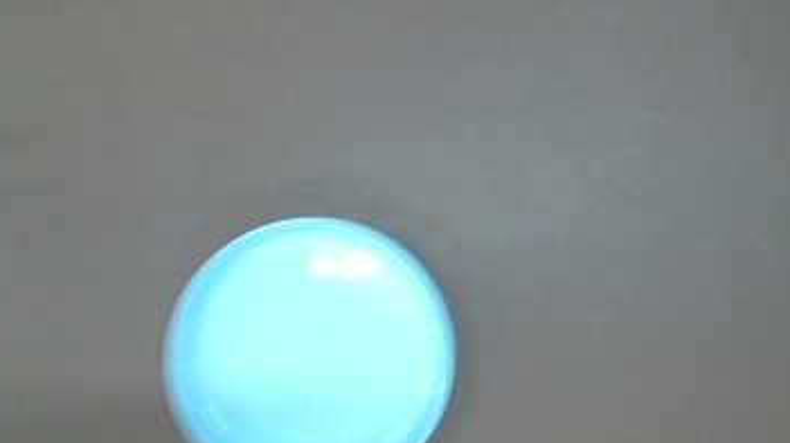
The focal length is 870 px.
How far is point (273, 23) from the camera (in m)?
0.58
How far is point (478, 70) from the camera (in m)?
0.58
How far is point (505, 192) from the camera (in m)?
0.59
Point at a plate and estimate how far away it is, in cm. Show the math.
Pixel: (309, 356)
Edges: (163, 359), (455, 359)
Span in the image = 455 - 163 = 292 px
True span ~ 19.3 cm
Depth = focal length * true span / span in the image = 870 * 19.3 / 292 = 57.5 cm
